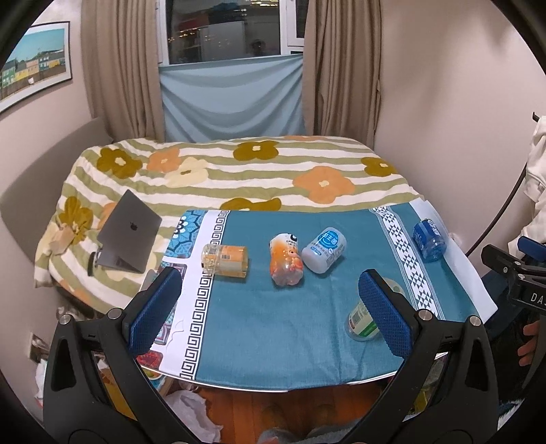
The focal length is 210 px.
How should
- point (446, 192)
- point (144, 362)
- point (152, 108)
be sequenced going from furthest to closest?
point (152, 108) → point (446, 192) → point (144, 362)

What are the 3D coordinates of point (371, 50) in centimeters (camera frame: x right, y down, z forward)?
(70.8, -113.0, 104.9)

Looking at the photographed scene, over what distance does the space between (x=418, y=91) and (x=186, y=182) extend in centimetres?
136.7

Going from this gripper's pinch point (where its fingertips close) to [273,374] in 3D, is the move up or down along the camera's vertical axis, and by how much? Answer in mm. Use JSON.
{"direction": "down", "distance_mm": 211}

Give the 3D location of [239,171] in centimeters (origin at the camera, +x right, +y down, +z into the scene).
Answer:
(-15.9, -18.6, 102.4)

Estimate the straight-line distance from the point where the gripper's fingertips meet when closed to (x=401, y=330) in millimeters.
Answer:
87

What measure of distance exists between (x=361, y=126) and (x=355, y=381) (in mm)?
1638

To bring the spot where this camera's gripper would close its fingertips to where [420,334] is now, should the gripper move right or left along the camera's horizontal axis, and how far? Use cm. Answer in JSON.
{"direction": "right", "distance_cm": 5.6}

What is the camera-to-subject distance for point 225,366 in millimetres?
253

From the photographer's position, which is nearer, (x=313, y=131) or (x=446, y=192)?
(x=446, y=192)

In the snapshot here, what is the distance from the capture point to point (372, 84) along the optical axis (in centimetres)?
119.4

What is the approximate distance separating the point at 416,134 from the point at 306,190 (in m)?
0.76

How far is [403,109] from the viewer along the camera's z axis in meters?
1.01

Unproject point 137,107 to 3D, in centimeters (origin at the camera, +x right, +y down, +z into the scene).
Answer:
(-96.7, -73.2, 115.7)

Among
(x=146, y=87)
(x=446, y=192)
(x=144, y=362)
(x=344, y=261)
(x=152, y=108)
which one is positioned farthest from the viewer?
(x=152, y=108)

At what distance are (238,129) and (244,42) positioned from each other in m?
0.71

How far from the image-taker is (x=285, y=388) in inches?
8.82

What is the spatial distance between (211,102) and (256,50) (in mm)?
524

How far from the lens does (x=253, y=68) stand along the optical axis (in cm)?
126.9

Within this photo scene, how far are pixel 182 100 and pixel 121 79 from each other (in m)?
0.54

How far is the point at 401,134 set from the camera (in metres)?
1.09

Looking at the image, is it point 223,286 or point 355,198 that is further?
point 355,198

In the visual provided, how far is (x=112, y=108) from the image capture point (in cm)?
109.1

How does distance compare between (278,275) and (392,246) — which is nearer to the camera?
(278,275)

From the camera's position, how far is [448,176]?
748 mm

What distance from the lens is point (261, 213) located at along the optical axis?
0.53 meters

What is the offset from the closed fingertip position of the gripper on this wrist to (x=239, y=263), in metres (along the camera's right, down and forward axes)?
(-0.056, 0.057, 0.221)
